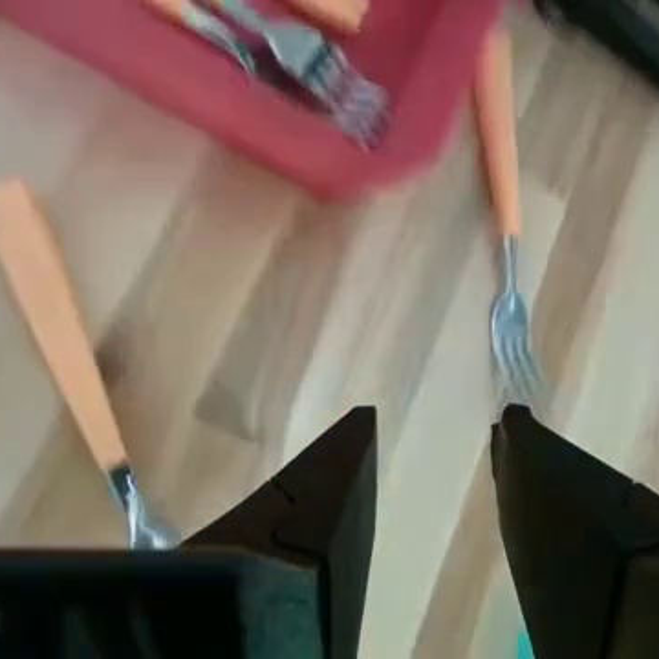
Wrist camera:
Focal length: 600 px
Looking at a transparency of this image from the side where it reads correctly, is the orange handle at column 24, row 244 to the right or left?

left

Gripper's trailing side when heading for the orange handle, camera view: right or left?

right

